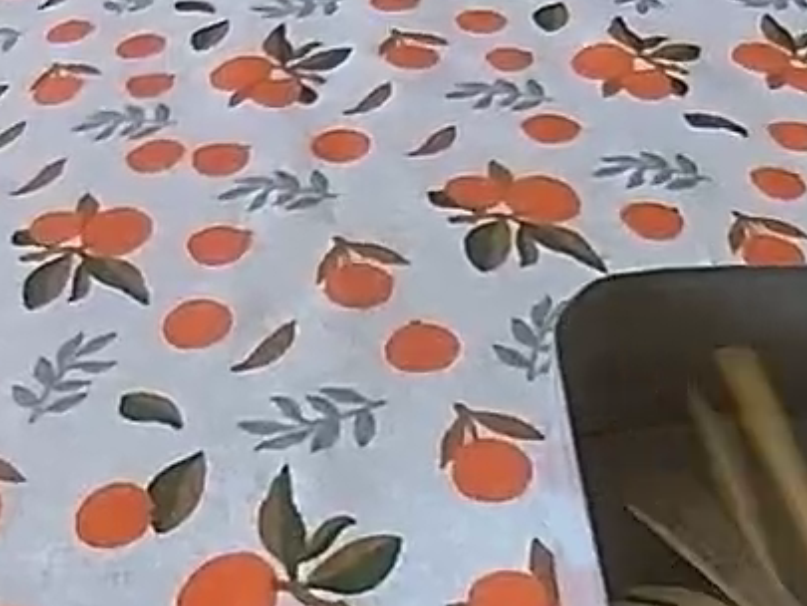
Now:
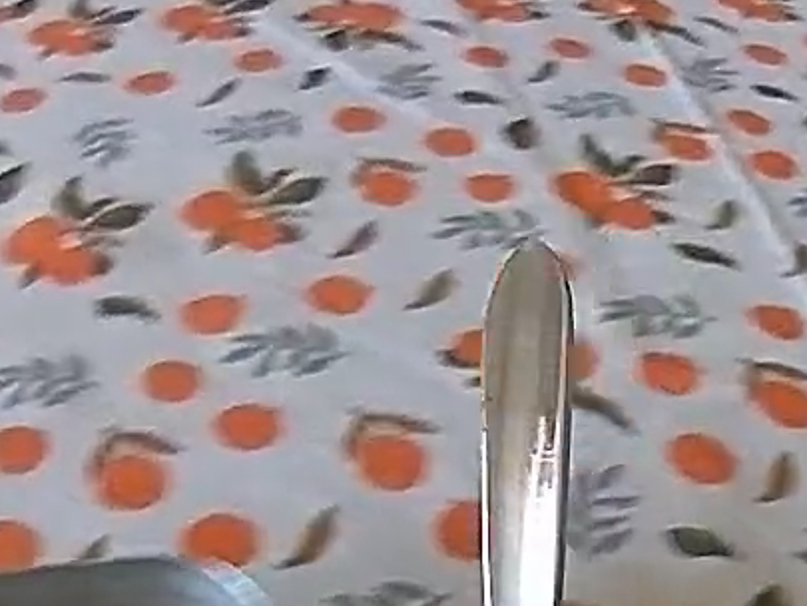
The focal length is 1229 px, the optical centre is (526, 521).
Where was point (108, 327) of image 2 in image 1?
[704, 135]
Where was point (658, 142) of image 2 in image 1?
out of view
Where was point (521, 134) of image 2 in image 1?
out of view
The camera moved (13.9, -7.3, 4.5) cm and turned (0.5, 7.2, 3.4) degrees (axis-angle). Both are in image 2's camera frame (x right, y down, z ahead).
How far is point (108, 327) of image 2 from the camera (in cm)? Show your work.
In image 1: (704, 135)
Lens distortion: too large to triangulate
Estimated depth ≈ 38.6 cm
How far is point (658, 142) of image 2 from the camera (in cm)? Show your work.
In image 1: out of view, so can't triangulate
Estimated depth ≈ 49.2 cm
